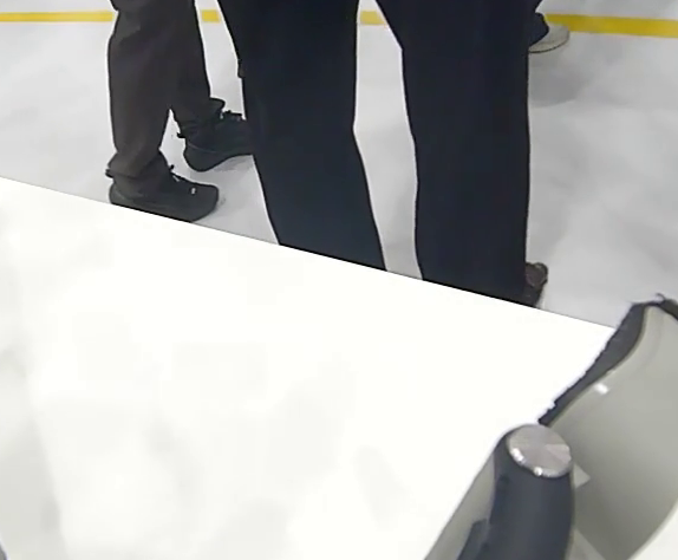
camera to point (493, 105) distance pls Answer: 26.5 inches or so.
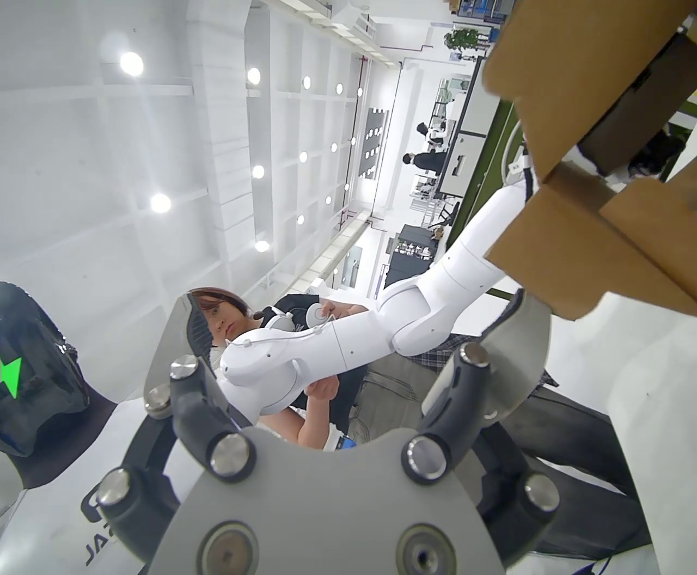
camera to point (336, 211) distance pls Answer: 267.7 inches or so.
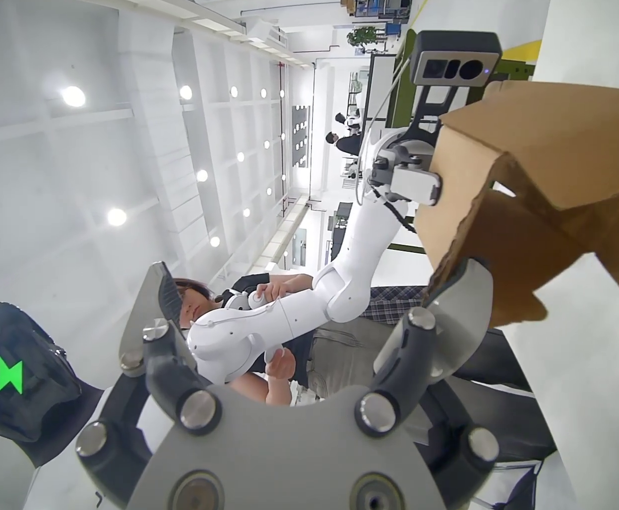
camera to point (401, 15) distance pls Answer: 131.9 inches or so.
